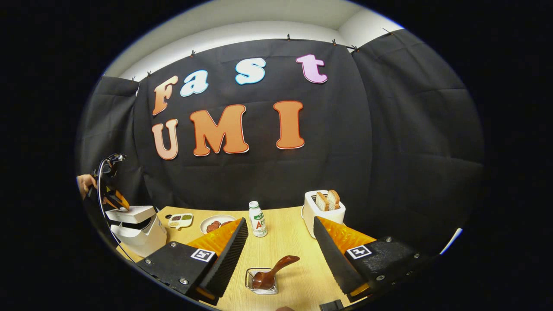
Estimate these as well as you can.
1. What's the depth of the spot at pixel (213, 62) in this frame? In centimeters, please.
64.3 cm.
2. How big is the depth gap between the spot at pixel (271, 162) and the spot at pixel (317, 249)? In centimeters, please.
38.5 cm.
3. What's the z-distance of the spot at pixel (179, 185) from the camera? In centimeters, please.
77.5 cm.
